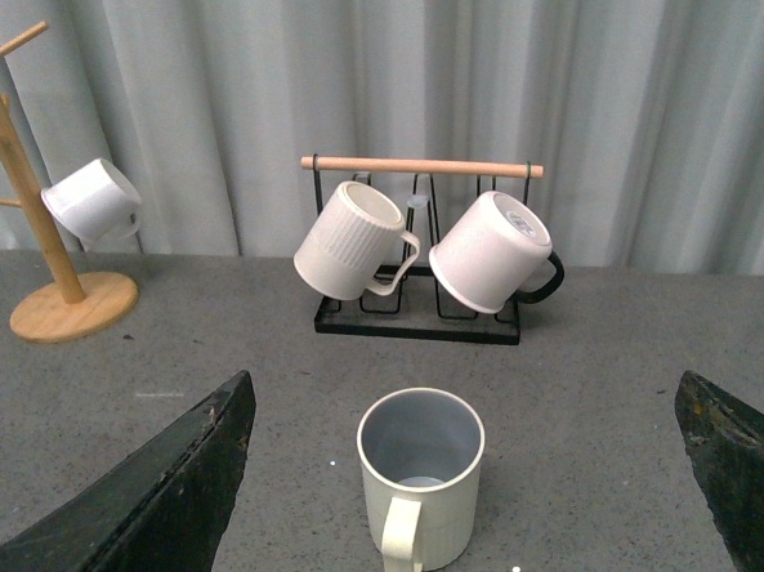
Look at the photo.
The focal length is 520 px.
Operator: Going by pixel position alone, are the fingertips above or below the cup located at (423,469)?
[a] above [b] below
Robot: a
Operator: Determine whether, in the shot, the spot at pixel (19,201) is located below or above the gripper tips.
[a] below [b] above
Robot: b
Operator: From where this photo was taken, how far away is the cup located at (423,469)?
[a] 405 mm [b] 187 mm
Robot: a
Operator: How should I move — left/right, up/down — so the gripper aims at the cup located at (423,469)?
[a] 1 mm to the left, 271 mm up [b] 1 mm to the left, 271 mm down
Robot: b
